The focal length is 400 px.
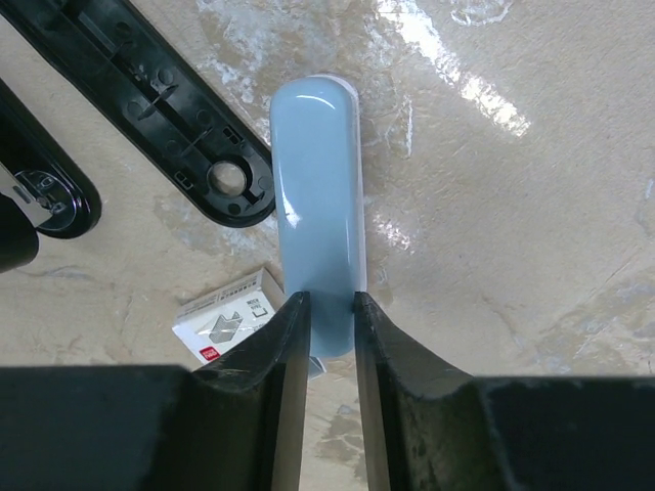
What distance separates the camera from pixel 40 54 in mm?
153

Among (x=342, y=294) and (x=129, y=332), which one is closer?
(x=342, y=294)

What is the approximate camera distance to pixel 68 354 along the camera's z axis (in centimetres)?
23.2

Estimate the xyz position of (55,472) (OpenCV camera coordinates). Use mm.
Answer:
(-20, 16, 29)

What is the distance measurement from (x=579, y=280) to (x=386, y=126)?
0.427 ft

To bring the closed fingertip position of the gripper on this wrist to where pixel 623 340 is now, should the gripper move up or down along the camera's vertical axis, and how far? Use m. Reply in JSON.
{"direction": "down", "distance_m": 0.032}

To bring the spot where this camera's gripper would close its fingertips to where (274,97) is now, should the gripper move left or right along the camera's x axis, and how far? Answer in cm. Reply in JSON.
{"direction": "left", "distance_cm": 1.8}

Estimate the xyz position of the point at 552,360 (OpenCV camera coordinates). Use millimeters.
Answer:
(126, 63, 232)

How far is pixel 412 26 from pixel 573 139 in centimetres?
8.4

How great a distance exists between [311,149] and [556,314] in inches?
6.58

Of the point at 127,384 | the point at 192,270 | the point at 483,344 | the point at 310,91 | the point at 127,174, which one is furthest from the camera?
the point at 483,344

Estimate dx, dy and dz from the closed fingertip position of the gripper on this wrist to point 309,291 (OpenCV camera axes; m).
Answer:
(-0.008, -0.004, -0.002)

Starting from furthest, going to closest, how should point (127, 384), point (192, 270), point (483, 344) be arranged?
1. point (483, 344)
2. point (192, 270)
3. point (127, 384)

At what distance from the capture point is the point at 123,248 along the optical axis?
19.8 cm

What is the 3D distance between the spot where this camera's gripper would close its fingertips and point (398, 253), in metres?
0.062

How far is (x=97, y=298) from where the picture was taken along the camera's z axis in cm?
21.3

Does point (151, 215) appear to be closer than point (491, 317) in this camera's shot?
Yes

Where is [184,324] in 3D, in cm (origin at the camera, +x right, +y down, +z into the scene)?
(-7.5, 3.6, 20.0)

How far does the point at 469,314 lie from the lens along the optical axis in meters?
0.216

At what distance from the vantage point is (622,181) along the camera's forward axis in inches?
7.09

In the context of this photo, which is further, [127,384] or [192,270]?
[192,270]

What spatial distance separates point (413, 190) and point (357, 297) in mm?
70

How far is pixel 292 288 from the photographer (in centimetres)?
14.8

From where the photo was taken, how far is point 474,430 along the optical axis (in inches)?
1.22

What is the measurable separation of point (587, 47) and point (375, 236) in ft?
0.375

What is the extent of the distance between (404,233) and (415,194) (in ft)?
0.066

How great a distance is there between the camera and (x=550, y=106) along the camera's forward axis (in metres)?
0.165
